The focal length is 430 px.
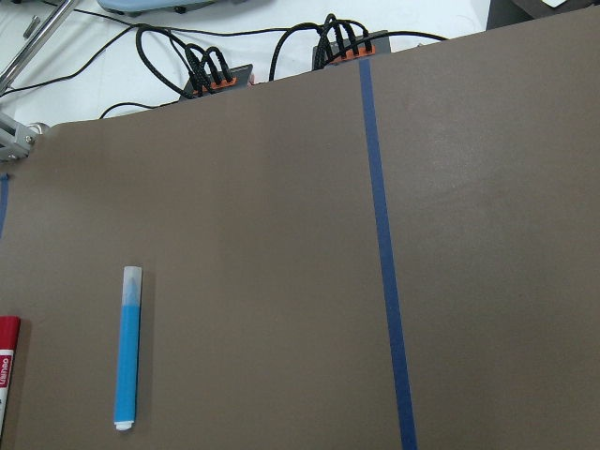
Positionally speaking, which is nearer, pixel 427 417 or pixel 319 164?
pixel 427 417

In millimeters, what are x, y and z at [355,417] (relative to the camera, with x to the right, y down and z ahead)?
(40, 139, 309)

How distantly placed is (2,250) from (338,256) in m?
0.357

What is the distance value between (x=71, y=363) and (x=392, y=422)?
28.1 cm

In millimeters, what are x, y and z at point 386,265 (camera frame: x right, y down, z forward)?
(68, 33, 339)

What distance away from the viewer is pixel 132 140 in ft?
1.485

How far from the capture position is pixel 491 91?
36.5 centimetres

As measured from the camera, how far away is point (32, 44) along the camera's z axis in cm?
66.5

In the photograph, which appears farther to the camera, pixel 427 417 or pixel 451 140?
pixel 451 140

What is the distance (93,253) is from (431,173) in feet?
1.056

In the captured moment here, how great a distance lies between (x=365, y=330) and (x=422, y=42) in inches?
14.28

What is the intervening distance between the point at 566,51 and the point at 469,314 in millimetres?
237

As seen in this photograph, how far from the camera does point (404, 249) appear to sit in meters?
0.339

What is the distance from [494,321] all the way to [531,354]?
31 mm

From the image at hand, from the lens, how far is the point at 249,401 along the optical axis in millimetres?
332

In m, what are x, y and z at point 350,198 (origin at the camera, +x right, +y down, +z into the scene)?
(0.042, -0.021, 0.366)

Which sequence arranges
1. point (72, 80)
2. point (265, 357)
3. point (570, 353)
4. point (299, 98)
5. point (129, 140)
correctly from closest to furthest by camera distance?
point (570, 353) < point (265, 357) < point (299, 98) < point (129, 140) < point (72, 80)

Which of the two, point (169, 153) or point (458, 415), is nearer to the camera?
point (458, 415)

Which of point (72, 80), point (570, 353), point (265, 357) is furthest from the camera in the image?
point (72, 80)

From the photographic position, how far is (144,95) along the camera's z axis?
61.4 cm

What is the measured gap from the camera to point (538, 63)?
362mm

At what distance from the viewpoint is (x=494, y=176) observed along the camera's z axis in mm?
340

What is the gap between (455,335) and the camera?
0.309 meters
